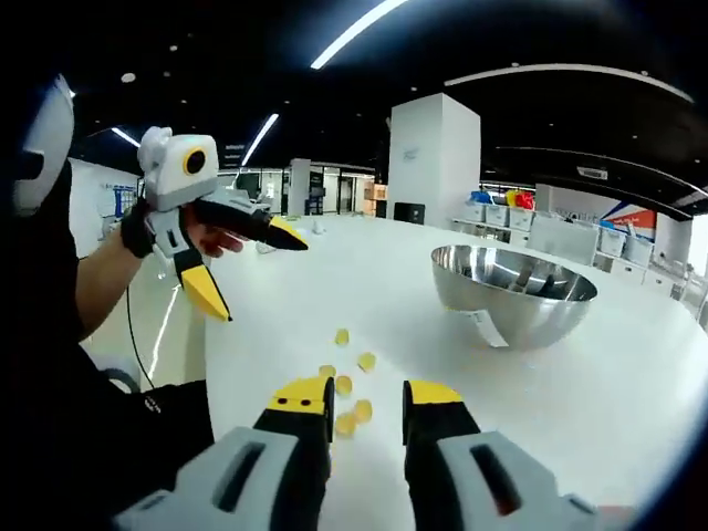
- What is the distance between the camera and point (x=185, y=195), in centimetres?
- Looks like 17.2 cm.
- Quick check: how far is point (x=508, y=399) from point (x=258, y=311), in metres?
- Best guess: 0.299 m.
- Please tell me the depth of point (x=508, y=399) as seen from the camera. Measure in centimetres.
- Roughly 14.4 cm from the viewpoint.
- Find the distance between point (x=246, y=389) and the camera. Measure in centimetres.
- Roughly 15.1 cm.
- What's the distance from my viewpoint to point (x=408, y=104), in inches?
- The depth is 113.4 in.
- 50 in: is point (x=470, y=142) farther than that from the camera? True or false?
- True
